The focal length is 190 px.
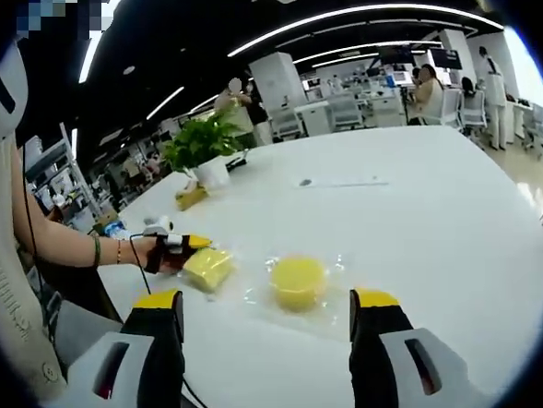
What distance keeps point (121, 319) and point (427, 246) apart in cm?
67.2

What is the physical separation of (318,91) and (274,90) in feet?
4.242

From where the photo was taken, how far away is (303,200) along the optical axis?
51.0 cm

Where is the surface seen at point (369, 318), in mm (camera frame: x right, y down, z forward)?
(41, 47, 64)

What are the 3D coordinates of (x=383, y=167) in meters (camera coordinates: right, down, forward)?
(0.339, -0.112, 0.516)

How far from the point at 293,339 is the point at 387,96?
10.080 feet

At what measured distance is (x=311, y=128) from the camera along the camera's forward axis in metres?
3.022

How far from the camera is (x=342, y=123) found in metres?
2.858

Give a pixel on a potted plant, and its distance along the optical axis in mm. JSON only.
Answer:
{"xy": [203, 146], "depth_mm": 733}

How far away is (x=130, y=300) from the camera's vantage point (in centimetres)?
36.2

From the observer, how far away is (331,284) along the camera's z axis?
27.1cm

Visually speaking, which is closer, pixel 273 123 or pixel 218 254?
pixel 218 254

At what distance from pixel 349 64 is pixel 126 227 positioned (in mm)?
6593

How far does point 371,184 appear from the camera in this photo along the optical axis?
0.462m

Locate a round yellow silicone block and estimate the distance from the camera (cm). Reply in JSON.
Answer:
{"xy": [299, 282], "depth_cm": 25.2}

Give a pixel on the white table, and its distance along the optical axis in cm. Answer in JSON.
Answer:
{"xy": [412, 229], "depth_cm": 28.9}

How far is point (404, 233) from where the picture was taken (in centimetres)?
29.2

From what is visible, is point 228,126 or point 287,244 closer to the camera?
point 287,244

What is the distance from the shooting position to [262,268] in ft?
1.155

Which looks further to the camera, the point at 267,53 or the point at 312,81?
the point at 312,81
